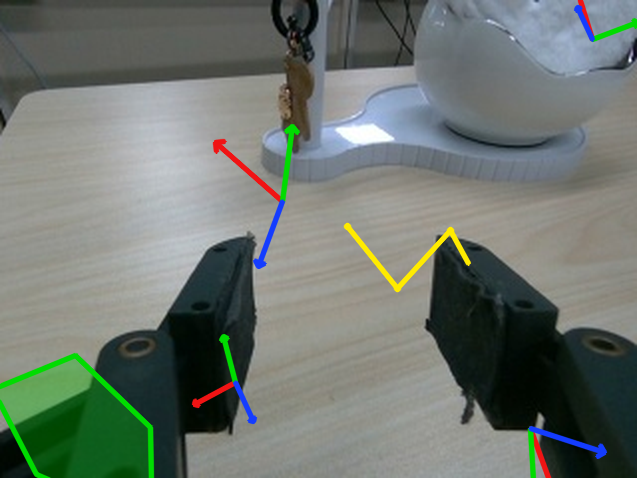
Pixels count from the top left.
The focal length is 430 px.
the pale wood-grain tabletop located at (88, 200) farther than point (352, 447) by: 10.2 cm.
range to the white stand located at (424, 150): 28.7 cm.
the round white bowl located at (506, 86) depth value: 25.3 cm.
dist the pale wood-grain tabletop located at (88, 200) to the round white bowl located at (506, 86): 24.5 cm.
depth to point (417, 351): 16.1 cm.
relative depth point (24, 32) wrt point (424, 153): 95.1 cm.
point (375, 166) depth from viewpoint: 29.0 cm.
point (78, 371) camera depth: 14.5 cm.
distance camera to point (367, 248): 21.3 cm.
